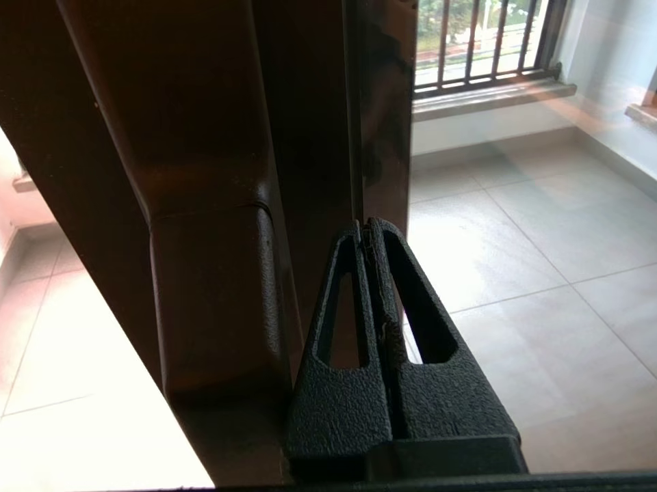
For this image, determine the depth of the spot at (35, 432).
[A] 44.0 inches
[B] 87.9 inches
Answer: [A] 44.0 inches
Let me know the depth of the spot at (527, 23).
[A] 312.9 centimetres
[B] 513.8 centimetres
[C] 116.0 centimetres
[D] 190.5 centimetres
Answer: [D] 190.5 centimetres
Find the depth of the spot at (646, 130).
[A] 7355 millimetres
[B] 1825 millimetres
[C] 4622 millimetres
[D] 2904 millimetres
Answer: [B] 1825 millimetres
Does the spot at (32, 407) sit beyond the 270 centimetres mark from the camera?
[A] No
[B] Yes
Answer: [A] No
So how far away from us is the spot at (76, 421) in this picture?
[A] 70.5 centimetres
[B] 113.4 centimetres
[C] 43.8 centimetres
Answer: [B] 113.4 centimetres
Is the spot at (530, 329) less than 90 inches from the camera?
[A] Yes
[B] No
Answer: [A] Yes
